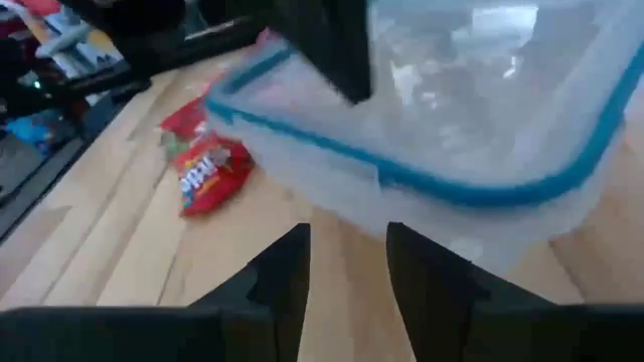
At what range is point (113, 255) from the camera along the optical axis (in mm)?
227

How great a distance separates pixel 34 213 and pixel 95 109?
239 mm

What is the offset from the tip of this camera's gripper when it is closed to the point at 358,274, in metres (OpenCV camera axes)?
(0.008, 0.027, 0.053)

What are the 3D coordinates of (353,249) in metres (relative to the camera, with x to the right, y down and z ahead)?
(0.017, 0.036, 0.174)

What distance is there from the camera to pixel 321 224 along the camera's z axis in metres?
0.193

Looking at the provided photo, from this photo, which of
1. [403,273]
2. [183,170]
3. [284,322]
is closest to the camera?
[284,322]

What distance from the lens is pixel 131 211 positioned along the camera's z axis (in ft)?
0.854

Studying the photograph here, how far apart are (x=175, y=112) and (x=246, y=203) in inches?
7.78

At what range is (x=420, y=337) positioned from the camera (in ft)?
0.264

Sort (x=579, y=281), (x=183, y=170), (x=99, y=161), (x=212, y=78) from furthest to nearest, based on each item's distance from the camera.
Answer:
1. (x=212, y=78)
2. (x=99, y=161)
3. (x=183, y=170)
4. (x=579, y=281)

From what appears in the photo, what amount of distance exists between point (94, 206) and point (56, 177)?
0.114m

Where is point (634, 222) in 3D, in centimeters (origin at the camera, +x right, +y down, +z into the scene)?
(13.6, 1.8, 14.0)

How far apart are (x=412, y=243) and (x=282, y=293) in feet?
0.132

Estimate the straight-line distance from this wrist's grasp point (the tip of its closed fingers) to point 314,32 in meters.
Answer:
0.071

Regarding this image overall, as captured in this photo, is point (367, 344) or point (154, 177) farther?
point (154, 177)

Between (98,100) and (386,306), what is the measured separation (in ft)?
1.849

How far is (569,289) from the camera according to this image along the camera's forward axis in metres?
0.129

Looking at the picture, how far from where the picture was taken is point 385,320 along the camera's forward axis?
0.142 meters

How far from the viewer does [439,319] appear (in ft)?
0.230

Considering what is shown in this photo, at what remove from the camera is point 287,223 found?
20.2 centimetres

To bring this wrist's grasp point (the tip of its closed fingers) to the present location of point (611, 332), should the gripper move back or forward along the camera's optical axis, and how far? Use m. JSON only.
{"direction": "back", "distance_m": 0.074}

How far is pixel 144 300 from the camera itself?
190mm

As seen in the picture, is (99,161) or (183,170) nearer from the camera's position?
(183,170)

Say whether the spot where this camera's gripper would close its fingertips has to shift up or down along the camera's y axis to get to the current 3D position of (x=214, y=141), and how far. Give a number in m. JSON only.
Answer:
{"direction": "up", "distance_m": 0.050}

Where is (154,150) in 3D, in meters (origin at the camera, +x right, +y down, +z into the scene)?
(-0.168, -0.032, 0.327)

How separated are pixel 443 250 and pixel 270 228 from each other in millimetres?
137
